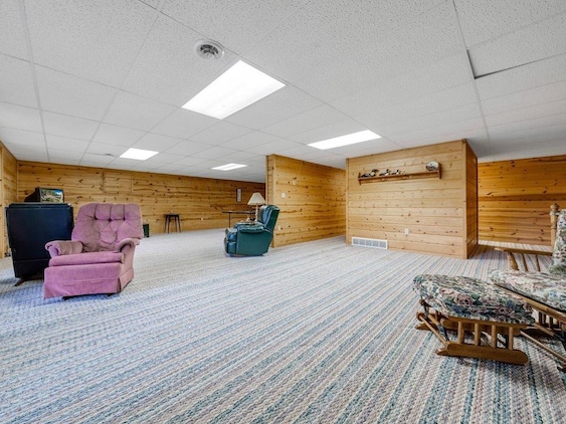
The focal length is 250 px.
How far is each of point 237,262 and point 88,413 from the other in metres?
3.02

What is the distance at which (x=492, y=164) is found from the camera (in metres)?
7.06

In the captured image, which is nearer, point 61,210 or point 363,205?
point 61,210

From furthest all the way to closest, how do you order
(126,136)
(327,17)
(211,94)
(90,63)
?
(126,136), (211,94), (90,63), (327,17)

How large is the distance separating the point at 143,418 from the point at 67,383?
0.56 metres

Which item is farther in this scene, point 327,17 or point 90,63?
point 90,63

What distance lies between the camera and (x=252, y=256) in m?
4.61

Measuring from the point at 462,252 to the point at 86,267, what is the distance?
18.4ft

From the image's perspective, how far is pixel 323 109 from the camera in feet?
10.1

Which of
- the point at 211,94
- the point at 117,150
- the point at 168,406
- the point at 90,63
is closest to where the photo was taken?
the point at 168,406

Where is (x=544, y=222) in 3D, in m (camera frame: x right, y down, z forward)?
(6.41, 0.26, 6.42)

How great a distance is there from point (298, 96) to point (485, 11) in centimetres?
158

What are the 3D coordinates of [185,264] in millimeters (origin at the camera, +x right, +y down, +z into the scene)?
(-1593, 855, 3935)

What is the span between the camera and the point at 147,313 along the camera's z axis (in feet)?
6.97

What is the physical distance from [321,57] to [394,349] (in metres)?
2.23

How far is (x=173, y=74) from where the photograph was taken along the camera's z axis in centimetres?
221

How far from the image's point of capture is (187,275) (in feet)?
10.9

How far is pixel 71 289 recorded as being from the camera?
234cm

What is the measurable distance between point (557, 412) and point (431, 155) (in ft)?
14.8

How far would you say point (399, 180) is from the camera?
5350 millimetres

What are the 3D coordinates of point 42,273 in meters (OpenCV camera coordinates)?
(-3.13, 0.80, 3.06)

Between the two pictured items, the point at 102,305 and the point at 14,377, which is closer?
the point at 14,377

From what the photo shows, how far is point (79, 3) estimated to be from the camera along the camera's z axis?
55.1 inches
